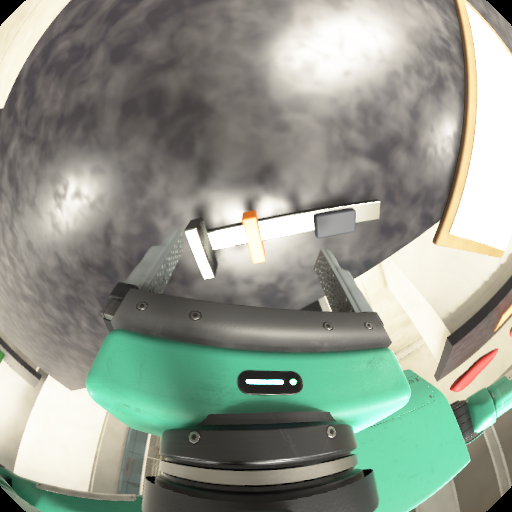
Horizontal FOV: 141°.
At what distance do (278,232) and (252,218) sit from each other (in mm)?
43

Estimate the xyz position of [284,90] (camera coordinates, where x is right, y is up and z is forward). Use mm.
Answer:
(27, 155, 150)

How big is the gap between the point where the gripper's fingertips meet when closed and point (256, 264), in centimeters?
8.6

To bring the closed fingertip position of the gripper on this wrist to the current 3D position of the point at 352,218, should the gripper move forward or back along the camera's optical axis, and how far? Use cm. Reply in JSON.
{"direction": "forward", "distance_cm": 2.8}

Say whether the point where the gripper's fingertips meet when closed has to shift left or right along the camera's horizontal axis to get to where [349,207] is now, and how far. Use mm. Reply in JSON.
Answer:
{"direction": "right", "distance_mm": 105}

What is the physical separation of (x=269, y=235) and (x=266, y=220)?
0.018 metres

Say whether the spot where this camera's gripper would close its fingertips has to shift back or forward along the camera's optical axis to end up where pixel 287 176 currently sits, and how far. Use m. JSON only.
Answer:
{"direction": "forward", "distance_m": 0.031}

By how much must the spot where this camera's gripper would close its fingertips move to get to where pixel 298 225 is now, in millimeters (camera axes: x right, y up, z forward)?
(48, 28, 51)

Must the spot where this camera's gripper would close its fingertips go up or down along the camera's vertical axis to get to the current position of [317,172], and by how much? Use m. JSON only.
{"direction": "up", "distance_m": 0.080}

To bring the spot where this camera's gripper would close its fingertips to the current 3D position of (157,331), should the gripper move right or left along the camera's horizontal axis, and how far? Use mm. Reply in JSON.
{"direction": "left", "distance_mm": 29}

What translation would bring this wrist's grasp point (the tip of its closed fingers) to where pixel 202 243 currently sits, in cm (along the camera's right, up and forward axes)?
(-4.8, 0.7, 2.8)

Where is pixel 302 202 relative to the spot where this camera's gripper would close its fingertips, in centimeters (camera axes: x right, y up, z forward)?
(5.2, 5.2, 4.6)

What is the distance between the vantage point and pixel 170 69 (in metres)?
0.130

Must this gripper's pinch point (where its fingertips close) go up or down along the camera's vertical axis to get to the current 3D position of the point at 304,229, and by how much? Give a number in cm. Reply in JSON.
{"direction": "up", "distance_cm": 2.4}

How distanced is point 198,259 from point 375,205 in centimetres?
20.2

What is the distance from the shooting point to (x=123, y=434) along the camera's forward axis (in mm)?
2008

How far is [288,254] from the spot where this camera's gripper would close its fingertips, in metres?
0.089

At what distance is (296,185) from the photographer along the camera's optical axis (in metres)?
0.201

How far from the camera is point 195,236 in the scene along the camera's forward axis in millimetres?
188

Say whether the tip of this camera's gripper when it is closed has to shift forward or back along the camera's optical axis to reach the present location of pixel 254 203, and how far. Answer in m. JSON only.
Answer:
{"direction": "forward", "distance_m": 0.045}
